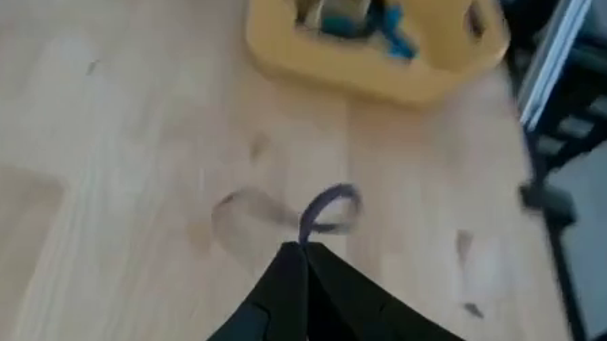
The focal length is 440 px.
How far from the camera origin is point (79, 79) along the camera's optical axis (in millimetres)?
293

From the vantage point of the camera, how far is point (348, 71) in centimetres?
35.4

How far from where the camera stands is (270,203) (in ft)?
1.00

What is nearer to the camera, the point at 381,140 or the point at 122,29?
the point at 122,29

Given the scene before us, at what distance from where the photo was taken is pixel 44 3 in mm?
313

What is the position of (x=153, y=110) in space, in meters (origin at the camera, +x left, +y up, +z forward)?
(0.107, 0.043, 0.304)

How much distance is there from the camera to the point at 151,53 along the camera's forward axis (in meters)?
0.33

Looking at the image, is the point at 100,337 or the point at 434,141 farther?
the point at 434,141

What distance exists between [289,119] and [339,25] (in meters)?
0.10

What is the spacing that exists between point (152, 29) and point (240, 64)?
0.246ft

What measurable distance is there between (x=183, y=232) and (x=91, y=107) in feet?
0.35

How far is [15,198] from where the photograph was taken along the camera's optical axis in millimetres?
239

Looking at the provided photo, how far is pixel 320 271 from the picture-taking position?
0.09 meters

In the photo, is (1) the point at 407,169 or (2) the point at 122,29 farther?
(1) the point at 407,169

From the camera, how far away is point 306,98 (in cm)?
36.6

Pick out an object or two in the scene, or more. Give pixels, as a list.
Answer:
- thin dark rubber band [328, 213]

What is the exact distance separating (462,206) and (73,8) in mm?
345

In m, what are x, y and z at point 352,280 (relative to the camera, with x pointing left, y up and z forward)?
(-0.009, -0.021, 0.083)
